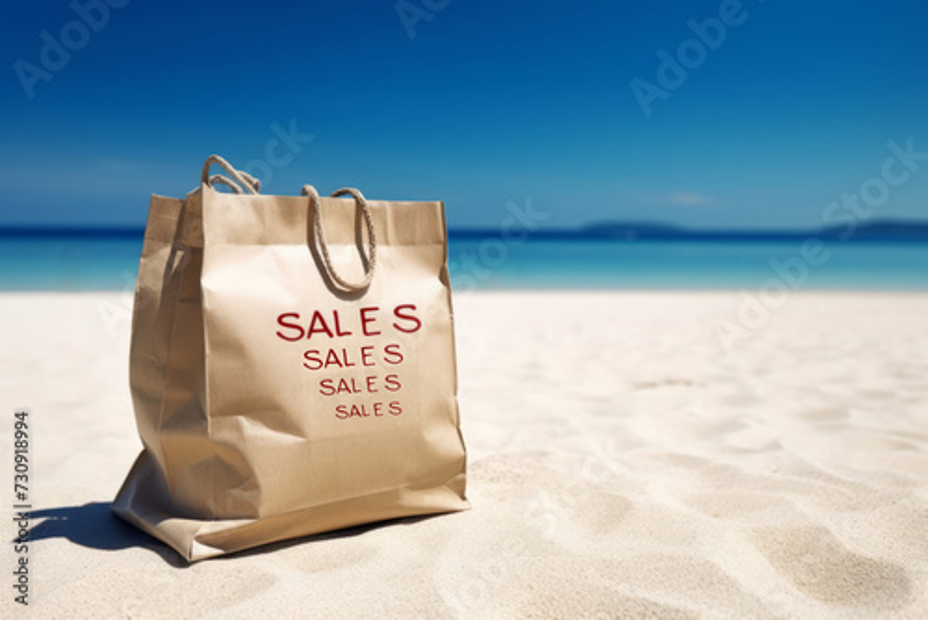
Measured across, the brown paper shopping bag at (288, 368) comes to 13.1 in.
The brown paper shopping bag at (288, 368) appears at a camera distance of 34.2 in.
